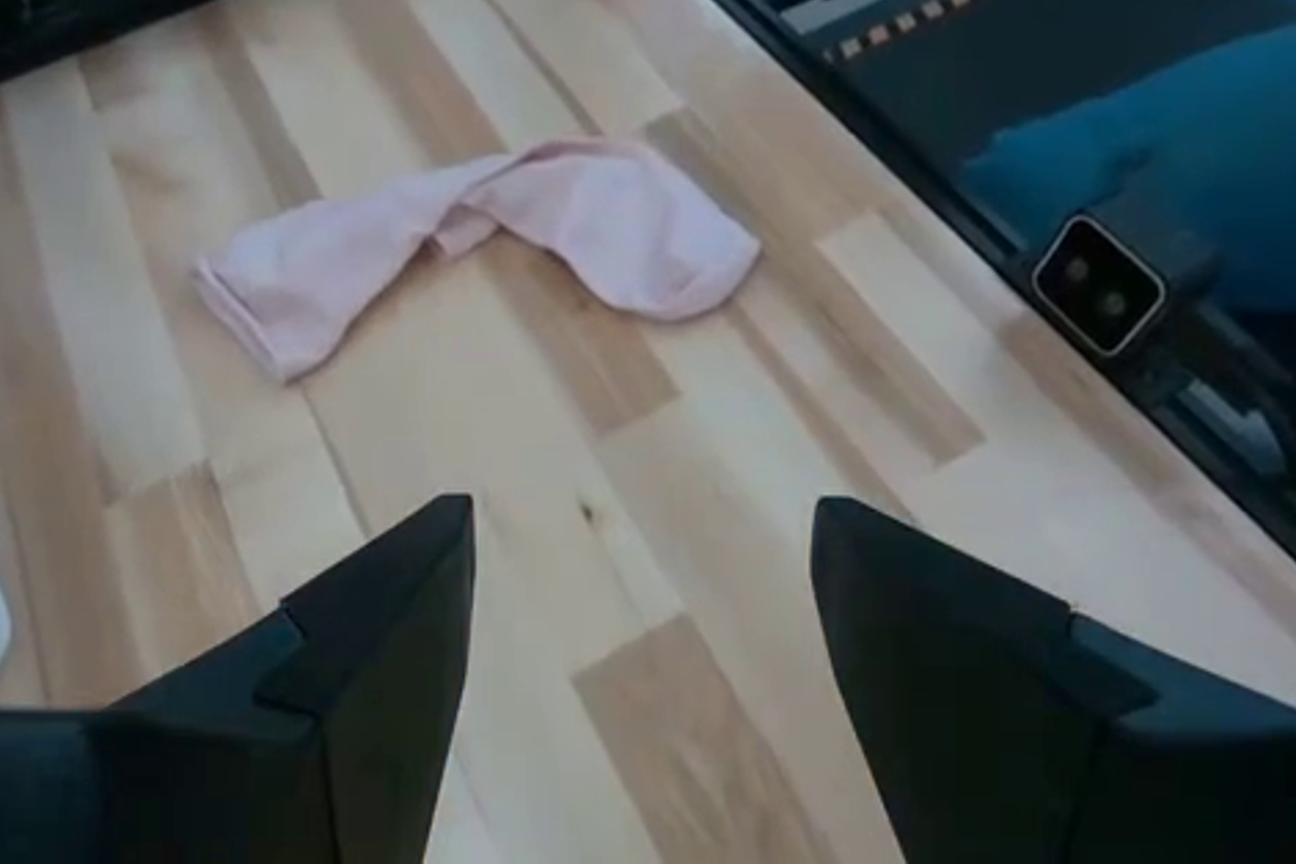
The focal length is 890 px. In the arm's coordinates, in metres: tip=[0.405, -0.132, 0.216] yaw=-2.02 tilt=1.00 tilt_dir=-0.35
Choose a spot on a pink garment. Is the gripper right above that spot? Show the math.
Pink garment: pixel (565, 207)
Going straight down, the gripper lands at: (701, 834)
Offset right in the picture: about -0.037 m
Offset up in the picture: about 0.250 m
Picture right, in the arm's axes = (cos(yaw), sin(yaw)) = (cos(-2.02), sin(-2.02)) = (-0.434, -0.901)
Picture up, in the arm's axes = (-sin(yaw), cos(yaw)) = (0.901, -0.434)
Move = offset right * picture right + offset up * picture up = -0.037 * (-0.434, -0.901) + 0.250 * (0.901, -0.434) = (0.241, -0.075) m
New position = tip + move = (0.405, -0.132) + (0.241, -0.075) = (0.646, -0.207) m
Distance to move = sqrt(0.241^2 + (-0.075)^2) = 0.252 m
Lined up (within 0.02 m)? 0.252 >= 0.02, so no
